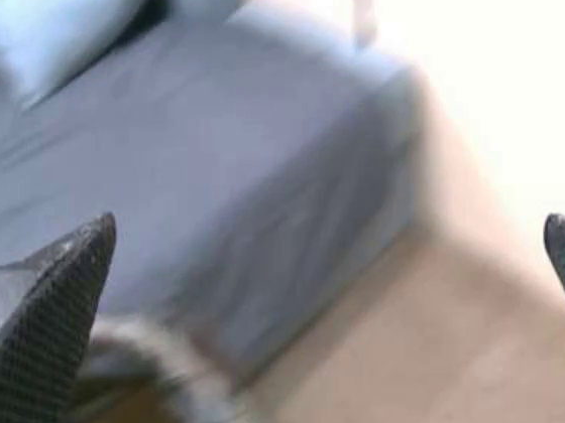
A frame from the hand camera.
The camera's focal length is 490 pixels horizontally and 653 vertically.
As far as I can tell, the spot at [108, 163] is eighty-three centimetres from the camera.
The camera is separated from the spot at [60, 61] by one hundred sixteen centimetres.
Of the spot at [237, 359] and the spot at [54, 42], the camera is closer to the spot at [237, 359].
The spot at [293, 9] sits one hundred nine centimetres from the camera.
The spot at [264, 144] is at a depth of seventy-five centimetres.
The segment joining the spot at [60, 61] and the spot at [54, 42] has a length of three centimetres.
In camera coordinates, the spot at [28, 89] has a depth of one hundred thirteen centimetres.
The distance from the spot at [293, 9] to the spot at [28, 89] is sixty-one centimetres.
